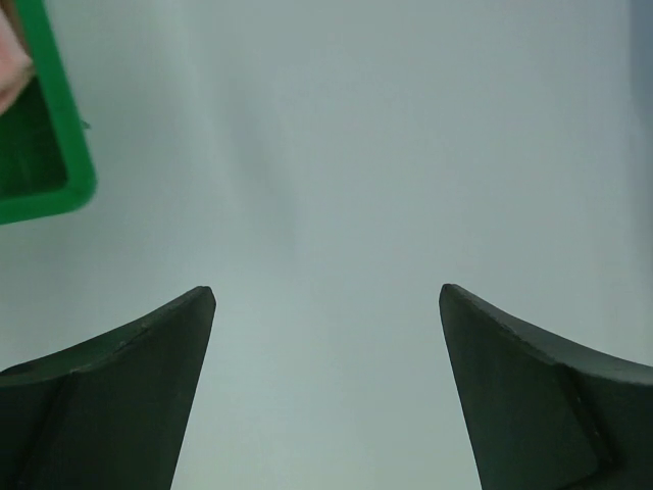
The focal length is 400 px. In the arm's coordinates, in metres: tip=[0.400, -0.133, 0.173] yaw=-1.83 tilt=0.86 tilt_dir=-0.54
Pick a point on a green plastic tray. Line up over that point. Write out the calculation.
Green plastic tray: pixel (63, 128)
Spot straight below the gripper: (255, 253)
Gap right in the picture ≈ -0.110 m
Gap up in the picture ≈ 0.076 m
Picture right, in the arm's axes = (cos(yaw), sin(yaw)) = (cos(-1.83), sin(-1.83)) = (-0.256, -0.967)
Picture up, in the arm's axes = (-sin(yaw), cos(yaw)) = (0.967, -0.256)
Move = gap right × picture right + gap up × picture up = -0.110 × (-0.256, -0.967) + 0.076 × (0.967, -0.256) = (0.102, 0.087) m
New position = tip + move = (0.400, -0.133) + (0.102, 0.087) = (0.502, -0.046) m
Length of the move = √(0.102² + 0.087²) = 0.134 m
Lined up before moving (within 0.02 m)? 0.134 ≥ 0.02, so no
